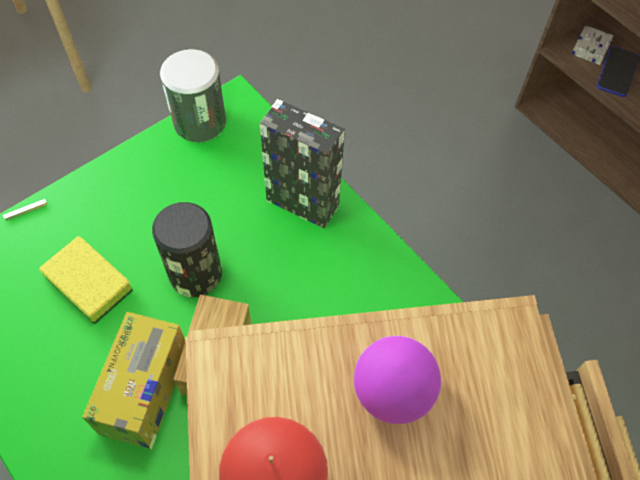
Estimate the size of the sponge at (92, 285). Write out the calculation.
Real size ≈ 9.8 cm
Edge pixels: (59, 252), (114, 306)
Size in the image = √((114 - 59)² + (306 - 252)²) = 77 px
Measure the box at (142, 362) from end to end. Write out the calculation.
Real size ≈ 13.6 cm
Edge pixels: (114, 439), (158, 320)
Size in the image = √((158 - 114)² + (439 - 320)²) = 127 px
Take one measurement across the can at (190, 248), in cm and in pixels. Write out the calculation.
Real size ≈ 6.3 cm
Edge pixels: (161, 258), (215, 240)
Size in the image = √((215 - 161)² + (258 - 240)²) = 57 px
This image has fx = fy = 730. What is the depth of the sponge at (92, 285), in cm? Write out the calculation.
Depth = focal length · real size / size in the image = 730 · 9.8 / 77 = 92.9 cm
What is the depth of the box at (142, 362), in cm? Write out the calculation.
Depth = focal length · real size / size in the image = 730 · 13.6 / 127 = 78.2 cm
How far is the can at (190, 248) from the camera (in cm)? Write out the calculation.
Depth = focal length · real size / size in the image = 730 · 6.3 / 57 = 80.7 cm
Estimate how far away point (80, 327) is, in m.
0.87
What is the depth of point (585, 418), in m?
0.61
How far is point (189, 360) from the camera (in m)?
0.56
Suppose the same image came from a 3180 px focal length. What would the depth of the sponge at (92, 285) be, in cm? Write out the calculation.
Depth = focal length · real size / size in the image = 3180 · 9.8 / 77 = 404.7 cm
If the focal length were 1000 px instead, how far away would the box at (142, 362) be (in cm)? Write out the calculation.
Depth = focal length · real size / size in the image = 1000 · 13.6 / 127 = 107.1 cm
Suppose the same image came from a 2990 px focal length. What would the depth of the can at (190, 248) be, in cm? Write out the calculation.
Depth = focal length · real size / size in the image = 2990 · 6.3 / 57 = 330.5 cm
